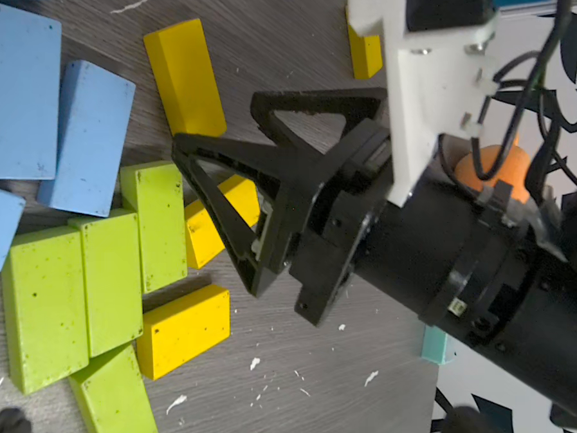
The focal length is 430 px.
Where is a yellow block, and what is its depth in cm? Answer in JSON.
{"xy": [175, 46], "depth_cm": 22.1}
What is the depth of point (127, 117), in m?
0.203
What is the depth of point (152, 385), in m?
0.248
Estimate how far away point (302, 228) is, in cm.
16.6
